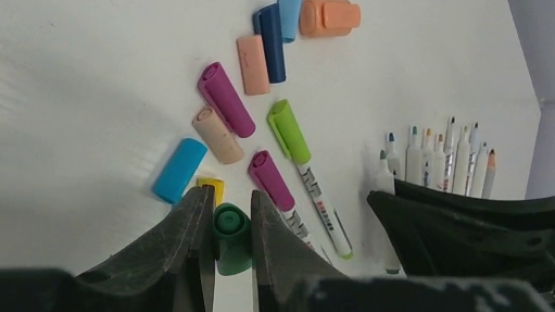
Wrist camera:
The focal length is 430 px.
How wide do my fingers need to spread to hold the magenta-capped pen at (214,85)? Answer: 1.3 centimeters.
